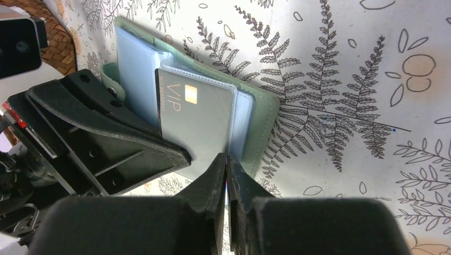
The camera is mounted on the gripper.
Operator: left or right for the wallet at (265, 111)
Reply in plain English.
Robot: Right, judging by the image.
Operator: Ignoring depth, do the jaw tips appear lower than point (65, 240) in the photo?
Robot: No.
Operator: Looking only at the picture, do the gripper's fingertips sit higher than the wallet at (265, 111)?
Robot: No.
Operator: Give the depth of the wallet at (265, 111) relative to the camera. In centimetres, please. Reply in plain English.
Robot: Approximately 12.3 cm.
